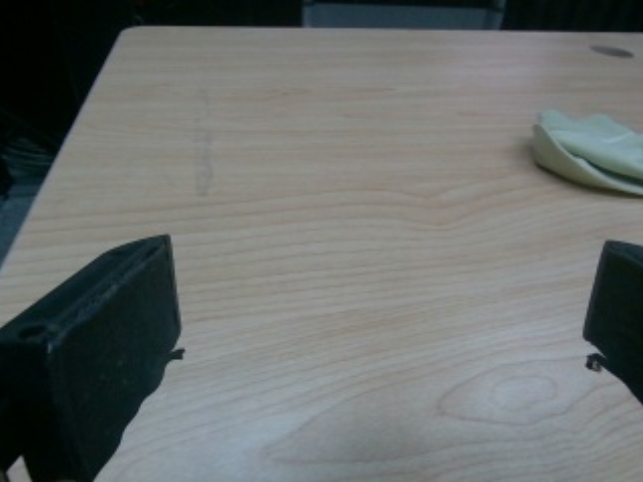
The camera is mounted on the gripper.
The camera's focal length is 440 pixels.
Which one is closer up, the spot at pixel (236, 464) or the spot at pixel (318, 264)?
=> The spot at pixel (236, 464).
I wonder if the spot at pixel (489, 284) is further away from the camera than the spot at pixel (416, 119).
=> Nope.
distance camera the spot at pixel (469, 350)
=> Roughly 0.160 meters.
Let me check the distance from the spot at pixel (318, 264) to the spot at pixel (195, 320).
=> Roughly 0.057 meters.
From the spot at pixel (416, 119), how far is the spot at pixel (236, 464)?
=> Roughly 0.269 meters.
